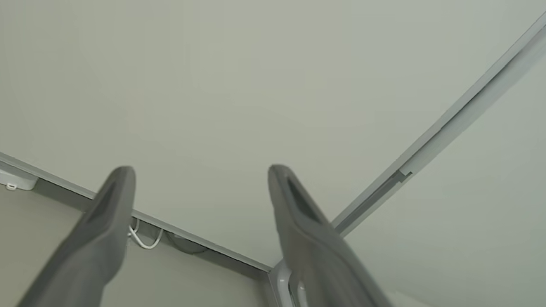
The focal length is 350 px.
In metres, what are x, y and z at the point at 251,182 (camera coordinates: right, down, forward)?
(-0.049, 0.067, 0.802)

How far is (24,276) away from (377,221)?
82.5 cm

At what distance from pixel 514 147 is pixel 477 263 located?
0.41m

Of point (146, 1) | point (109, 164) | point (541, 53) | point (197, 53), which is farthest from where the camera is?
point (541, 53)

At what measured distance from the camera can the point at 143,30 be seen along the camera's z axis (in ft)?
1.90

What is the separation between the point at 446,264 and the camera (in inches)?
43.26

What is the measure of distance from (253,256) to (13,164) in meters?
0.62

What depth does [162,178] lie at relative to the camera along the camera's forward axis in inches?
29.25

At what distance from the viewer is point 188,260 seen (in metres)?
0.88

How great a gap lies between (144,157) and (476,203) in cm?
85.8

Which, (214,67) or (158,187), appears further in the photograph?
(158,187)

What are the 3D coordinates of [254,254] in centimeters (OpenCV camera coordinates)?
(-4.9, 27.2, 92.9)

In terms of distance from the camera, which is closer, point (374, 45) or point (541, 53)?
point (374, 45)

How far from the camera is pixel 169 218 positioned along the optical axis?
2.643ft

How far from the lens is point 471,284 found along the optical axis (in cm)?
117.6

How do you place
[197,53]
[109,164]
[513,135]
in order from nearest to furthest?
[197,53] → [109,164] → [513,135]

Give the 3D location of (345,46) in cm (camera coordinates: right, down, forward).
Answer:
(13.6, -20.6, 68.5)

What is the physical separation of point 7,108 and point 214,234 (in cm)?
54.3

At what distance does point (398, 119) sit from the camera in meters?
0.80

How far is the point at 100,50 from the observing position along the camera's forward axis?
57.9 centimetres

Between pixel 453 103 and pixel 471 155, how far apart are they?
0.16 m

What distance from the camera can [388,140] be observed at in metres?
0.82

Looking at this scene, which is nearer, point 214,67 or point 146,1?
point 146,1
